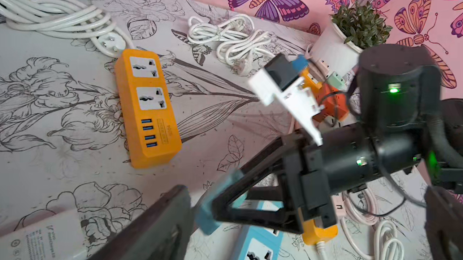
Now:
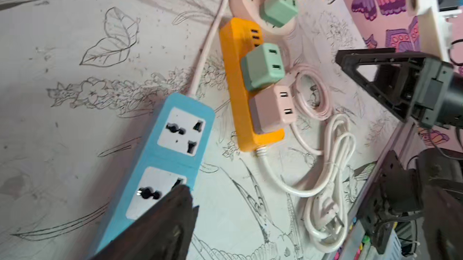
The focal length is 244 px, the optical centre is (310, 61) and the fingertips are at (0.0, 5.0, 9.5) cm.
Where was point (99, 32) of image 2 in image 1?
[225, 150]
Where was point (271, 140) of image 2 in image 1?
[328, 235]
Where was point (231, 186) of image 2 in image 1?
out of view
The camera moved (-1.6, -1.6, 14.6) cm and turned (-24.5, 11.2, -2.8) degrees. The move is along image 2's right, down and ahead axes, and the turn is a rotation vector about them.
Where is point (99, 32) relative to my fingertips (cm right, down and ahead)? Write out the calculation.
Match in image 1: (225, 150)
Lens distortion: small
Corrected for the turn = (225, 150) rotated by (24.5, -11.2, 2.8) degrees = (171, 39)
Parallax in x = 171 - 99 = 72 px
Pixels from centre = 171 - 310 = -139 px
Depth = (focal length * move right - pixels from centre * move ahead) / parallax = (244 * (-1.6) - (-139) * 14.6) / 72 = (-390.4 - (-2029.4)) / 72 = 1639 / 72 = 22.8 cm
Right of the camera = (x - centre x) * depth / focal length = (99 - 310) * 22.8 / 244 = -19.7 cm
Down from the camera = (y - centre y) * depth / focal length = (32 - 61) * 22.8 / 244 = -2.7 cm
From the fingertips = (right, down, depth) - fingertips = (-19.7, -2.7, 22.8) - (0.0, 5.0, 9.5) = (-19.7, -7.7, 13.3) cm
Between the fingers? no
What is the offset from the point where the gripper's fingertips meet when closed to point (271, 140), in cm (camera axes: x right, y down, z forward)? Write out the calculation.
Match in image 1: (328, 235)
Lens distortion: small, but non-square pixels can throw off triangulation
Depth by eye ≈ 28.4 cm
Right of the camera ≈ -4.5 cm
Down from the camera ≈ 8.6 cm
From the fingertips = (right, down, depth) - fingertips = (-4.5, 8.6, 28.4) - (0.0, 5.0, 9.5) = (-4.5, 3.6, 18.9) cm
Between the fingers? no
